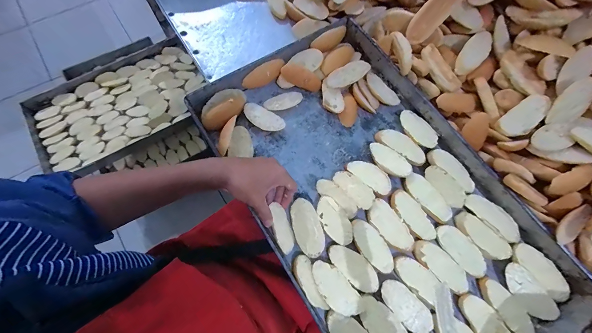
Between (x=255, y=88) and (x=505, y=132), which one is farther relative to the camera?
(x=255, y=88)

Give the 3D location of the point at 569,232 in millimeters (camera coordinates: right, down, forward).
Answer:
(392, 95, 366)

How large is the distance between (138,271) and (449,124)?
48.3 centimetres

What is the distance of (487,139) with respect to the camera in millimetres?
425

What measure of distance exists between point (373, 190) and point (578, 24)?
417 mm

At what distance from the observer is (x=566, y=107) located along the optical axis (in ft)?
1.294

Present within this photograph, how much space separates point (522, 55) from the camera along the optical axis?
429 millimetres

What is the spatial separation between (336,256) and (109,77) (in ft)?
3.515

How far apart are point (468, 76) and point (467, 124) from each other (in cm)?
9.9

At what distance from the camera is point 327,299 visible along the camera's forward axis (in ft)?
1.221

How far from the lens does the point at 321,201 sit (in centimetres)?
41.9

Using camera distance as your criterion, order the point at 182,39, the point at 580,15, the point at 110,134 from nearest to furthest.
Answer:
1. the point at 580,15
2. the point at 182,39
3. the point at 110,134

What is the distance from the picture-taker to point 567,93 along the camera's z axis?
15.42 inches

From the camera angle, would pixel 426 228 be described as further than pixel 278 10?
No

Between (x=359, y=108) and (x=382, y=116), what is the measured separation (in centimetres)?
4.7

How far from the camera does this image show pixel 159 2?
57.7 centimetres

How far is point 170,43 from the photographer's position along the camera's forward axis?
989 millimetres

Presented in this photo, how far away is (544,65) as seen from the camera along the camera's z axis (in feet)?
1.332

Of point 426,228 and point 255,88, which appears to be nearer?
point 426,228

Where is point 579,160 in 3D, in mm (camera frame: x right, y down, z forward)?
(415, -9, 373)

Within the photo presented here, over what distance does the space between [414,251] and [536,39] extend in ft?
1.335

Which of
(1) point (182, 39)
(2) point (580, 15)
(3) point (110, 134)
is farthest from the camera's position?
(3) point (110, 134)

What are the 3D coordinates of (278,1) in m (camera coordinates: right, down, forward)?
(-0.039, -0.368, 0.569)
